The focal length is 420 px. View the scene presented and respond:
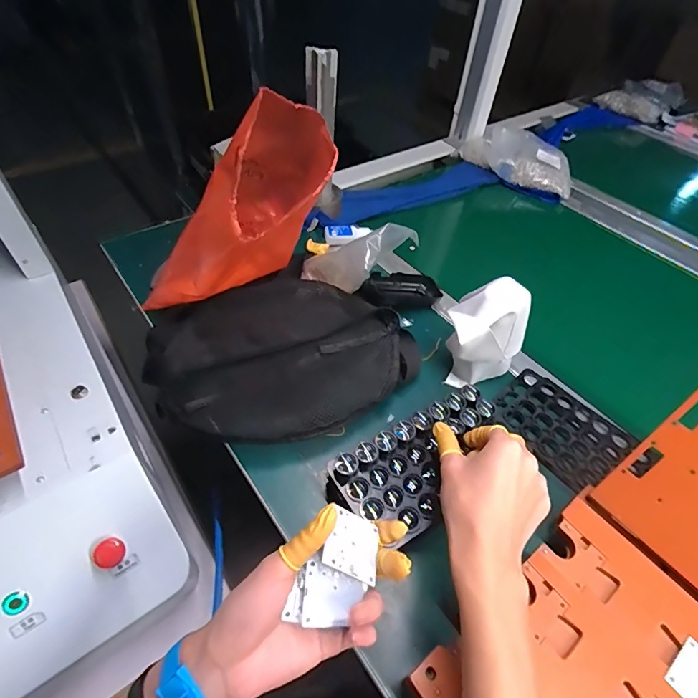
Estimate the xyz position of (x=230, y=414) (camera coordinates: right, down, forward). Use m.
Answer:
(-0.131, 0.073, 0.466)

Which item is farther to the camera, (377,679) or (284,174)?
(284,174)

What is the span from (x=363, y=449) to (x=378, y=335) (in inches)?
6.49

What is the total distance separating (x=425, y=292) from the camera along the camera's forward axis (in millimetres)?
636

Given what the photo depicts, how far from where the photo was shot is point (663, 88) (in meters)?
1.26

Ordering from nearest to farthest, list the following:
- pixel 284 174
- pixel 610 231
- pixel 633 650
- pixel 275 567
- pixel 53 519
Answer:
pixel 275 567 → pixel 633 650 → pixel 53 519 → pixel 284 174 → pixel 610 231

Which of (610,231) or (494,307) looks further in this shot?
(610,231)

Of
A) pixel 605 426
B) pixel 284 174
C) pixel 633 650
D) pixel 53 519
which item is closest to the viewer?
pixel 633 650

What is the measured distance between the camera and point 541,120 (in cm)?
114.2

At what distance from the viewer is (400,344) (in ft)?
1.76

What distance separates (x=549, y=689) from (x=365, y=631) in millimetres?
156

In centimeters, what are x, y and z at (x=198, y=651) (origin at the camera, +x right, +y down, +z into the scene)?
(-9.9, 19.9, 27.7)

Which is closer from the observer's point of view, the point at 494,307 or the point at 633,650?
the point at 633,650

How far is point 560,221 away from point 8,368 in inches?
38.70

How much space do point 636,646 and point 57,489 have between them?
1.803 ft

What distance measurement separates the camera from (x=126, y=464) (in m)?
0.47

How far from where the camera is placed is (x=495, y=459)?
341 millimetres

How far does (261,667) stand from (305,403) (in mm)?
235

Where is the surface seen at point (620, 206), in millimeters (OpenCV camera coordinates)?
(547, -288, 848)

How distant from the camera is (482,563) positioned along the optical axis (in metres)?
0.29

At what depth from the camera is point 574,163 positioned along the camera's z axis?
1.20m

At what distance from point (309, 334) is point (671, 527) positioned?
0.41m

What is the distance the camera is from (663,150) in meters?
1.11
